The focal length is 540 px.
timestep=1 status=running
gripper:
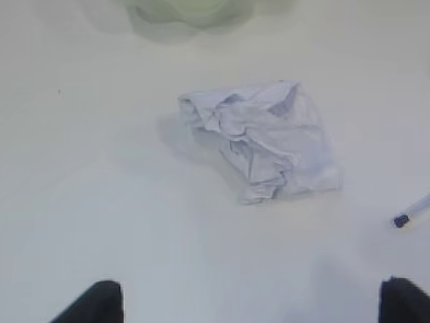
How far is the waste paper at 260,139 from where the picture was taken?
40.0 cm

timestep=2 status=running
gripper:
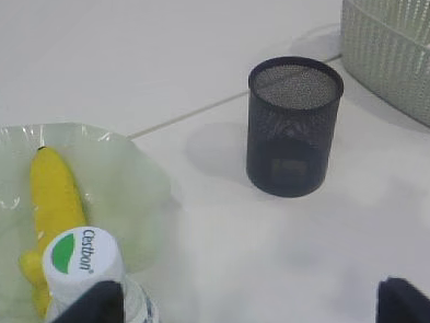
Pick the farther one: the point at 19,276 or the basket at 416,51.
the basket at 416,51

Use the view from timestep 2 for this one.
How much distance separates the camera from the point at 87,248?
23.4 cm

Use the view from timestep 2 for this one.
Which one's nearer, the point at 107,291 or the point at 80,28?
the point at 107,291

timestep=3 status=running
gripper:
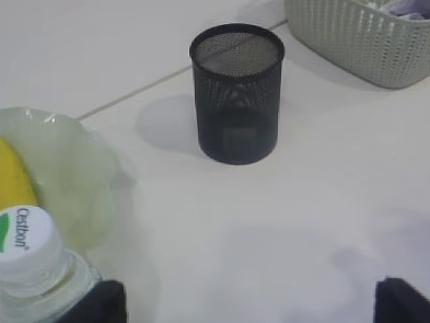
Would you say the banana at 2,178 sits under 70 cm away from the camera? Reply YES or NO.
YES

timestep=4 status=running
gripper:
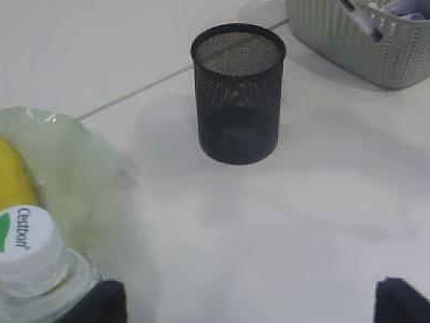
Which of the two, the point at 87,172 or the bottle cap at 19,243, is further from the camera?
the point at 87,172

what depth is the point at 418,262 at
42.8 cm

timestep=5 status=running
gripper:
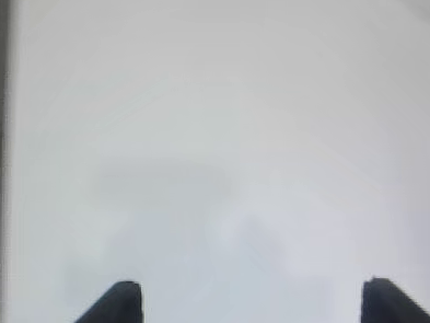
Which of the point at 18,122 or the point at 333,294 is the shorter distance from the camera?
the point at 333,294

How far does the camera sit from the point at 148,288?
36.4 cm

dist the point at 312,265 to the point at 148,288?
11.7 cm

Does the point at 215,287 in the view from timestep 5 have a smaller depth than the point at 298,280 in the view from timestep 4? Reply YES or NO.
YES

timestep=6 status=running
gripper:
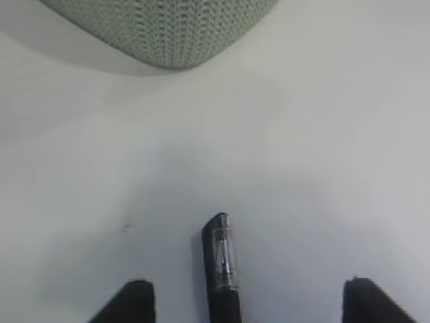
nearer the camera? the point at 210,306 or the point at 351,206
the point at 210,306

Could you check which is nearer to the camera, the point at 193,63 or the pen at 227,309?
the pen at 227,309

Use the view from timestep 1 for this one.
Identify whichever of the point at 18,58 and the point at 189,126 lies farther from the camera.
the point at 18,58

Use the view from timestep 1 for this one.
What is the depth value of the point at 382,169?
44.6 cm

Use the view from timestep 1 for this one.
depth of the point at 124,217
43.4 cm

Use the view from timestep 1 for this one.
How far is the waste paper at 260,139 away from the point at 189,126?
7.2 cm

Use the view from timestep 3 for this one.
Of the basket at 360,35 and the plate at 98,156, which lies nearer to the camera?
the plate

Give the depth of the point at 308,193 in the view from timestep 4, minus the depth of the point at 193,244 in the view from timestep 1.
7.0 cm

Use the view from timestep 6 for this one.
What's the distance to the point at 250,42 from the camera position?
33.4 cm

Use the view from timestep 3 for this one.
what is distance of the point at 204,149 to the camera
53.0 cm

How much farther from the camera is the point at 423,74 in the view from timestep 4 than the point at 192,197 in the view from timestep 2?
8.7 cm

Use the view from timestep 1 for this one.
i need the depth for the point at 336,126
47.4 cm

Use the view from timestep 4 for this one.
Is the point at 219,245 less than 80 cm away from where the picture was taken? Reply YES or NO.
YES

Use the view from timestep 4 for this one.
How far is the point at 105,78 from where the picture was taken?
62.5 cm

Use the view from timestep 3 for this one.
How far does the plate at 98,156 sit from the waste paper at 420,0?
39.7 cm

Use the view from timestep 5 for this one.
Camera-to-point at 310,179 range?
33.2 cm

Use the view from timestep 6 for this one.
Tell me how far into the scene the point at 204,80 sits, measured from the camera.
31.3 cm

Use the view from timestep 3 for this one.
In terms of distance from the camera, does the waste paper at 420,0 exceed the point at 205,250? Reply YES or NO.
YES

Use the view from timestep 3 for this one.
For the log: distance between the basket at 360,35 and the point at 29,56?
38.5 cm

